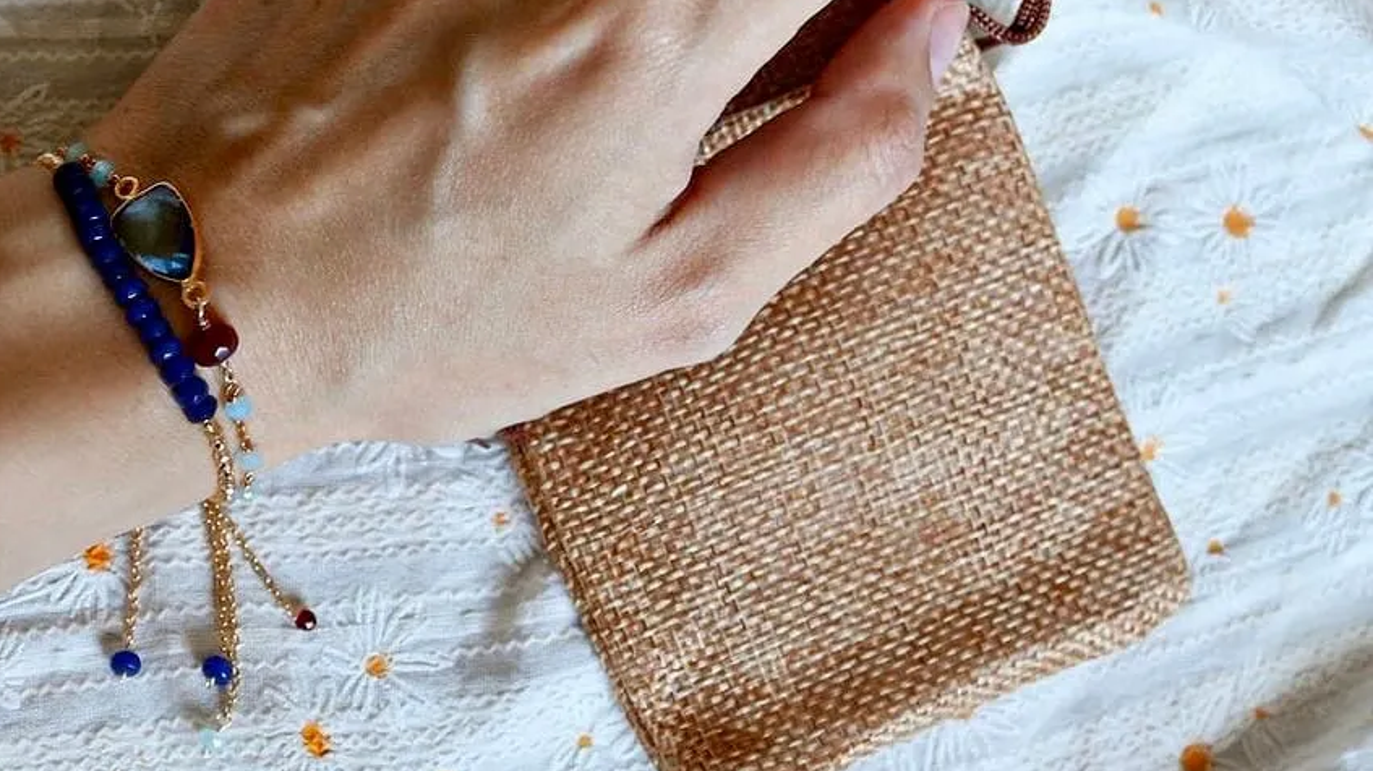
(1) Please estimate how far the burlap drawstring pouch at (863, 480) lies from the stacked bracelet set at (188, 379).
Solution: 0.111 m
